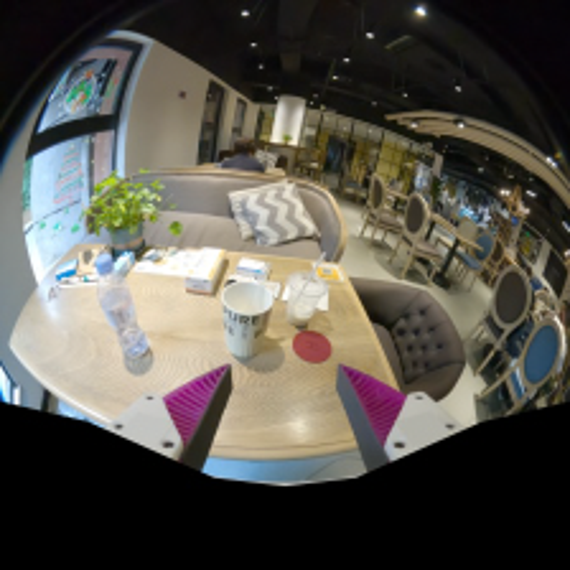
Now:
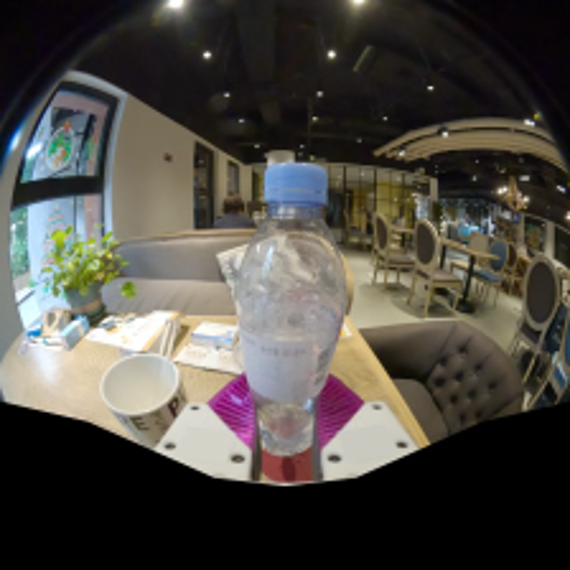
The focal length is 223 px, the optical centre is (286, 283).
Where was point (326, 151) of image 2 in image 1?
[338, 104]
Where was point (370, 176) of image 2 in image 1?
[377, 136]
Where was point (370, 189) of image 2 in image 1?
[374, 146]
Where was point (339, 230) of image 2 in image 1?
[336, 177]
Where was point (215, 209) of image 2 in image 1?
[217, 142]
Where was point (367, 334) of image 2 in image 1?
[354, 282]
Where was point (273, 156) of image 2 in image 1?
[284, 100]
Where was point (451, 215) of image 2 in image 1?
[450, 191]
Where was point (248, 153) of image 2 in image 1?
[258, 93]
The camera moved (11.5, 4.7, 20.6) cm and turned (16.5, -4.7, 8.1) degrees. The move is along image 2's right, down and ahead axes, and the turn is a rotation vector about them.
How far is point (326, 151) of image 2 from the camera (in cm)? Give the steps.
Match in image 1: (338, 104)
Lens distortion: too large to triangulate
Estimated depth ≈ 510.6 cm
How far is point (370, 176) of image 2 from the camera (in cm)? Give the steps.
Match in image 1: (377, 136)
Lens distortion: too large to triangulate
Estimated depth ≈ 554.2 cm
